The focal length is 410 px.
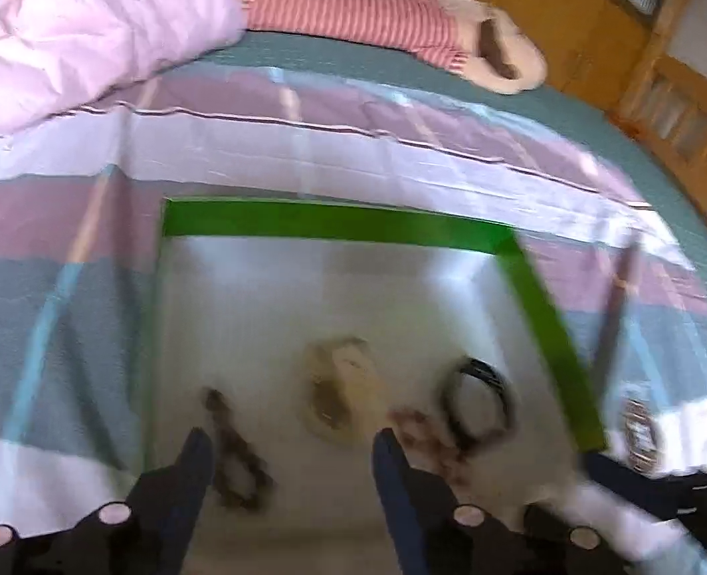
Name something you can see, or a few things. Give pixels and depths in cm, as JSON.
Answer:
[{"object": "striped bed cover", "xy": [24, 284], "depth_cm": 24.7}]

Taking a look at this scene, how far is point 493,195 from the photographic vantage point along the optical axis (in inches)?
20.27

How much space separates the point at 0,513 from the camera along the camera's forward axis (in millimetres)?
144

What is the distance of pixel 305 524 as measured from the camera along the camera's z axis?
0.675 feet

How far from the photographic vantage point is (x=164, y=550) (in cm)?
6.0

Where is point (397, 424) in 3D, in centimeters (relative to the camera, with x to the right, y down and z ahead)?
(3.1, 9.0, 26.3)

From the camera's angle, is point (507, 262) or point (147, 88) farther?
point (147, 88)

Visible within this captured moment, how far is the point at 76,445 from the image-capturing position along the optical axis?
0.19 meters

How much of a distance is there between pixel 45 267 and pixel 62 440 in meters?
0.15

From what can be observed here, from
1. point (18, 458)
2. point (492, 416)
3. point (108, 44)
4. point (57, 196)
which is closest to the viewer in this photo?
point (18, 458)

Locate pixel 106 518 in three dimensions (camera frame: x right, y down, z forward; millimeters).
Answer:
(-49, 46, 62)

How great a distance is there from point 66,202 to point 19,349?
16.6 centimetres

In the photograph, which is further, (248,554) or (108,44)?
(108,44)

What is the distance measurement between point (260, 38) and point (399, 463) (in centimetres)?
90.0

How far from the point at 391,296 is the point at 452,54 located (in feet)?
2.69

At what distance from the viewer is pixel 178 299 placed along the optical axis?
280 mm

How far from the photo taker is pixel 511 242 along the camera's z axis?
334 millimetres

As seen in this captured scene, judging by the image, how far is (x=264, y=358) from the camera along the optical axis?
269mm
